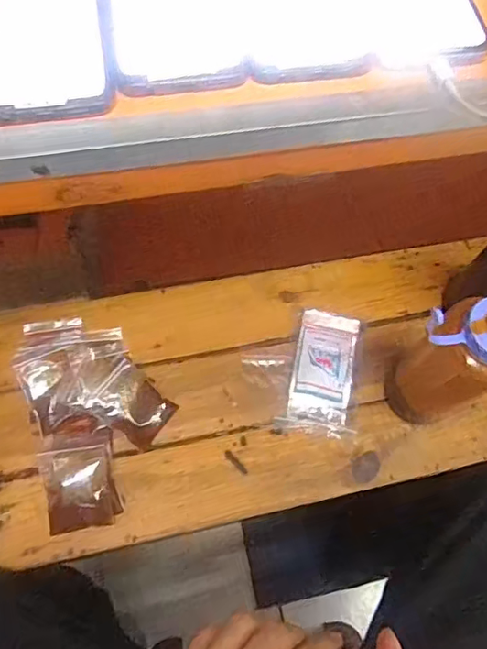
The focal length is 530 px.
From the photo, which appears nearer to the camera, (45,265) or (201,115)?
(201,115)

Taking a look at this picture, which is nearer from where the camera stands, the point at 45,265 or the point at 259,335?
the point at 259,335

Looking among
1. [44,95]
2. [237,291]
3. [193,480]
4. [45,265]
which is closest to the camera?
[44,95]

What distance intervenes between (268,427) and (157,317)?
7.60 inches

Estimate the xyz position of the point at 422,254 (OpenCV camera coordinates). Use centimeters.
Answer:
(24.5, -9.6, 71.3)

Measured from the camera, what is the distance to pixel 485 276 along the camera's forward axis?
24.40 inches

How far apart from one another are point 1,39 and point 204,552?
90.2cm

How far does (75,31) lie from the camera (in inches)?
12.59

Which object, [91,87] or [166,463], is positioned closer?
[91,87]

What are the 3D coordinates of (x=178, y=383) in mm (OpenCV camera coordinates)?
(-77, 70, 640)

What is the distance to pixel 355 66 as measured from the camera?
12.61 inches

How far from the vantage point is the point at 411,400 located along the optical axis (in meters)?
0.599

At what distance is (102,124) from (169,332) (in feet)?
1.244

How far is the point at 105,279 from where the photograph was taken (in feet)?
2.770

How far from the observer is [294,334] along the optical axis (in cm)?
66.1

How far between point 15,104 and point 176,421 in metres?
0.410

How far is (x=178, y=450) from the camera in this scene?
2.021 ft

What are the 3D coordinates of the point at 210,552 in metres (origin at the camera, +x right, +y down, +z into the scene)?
(-0.060, 0.414, 0.994)

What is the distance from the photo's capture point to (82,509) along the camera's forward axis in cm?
58.2

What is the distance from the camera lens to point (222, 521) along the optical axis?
1.986 feet

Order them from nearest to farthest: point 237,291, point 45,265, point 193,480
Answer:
point 193,480, point 237,291, point 45,265

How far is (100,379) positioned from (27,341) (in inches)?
3.97

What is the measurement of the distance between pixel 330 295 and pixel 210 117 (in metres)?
0.398
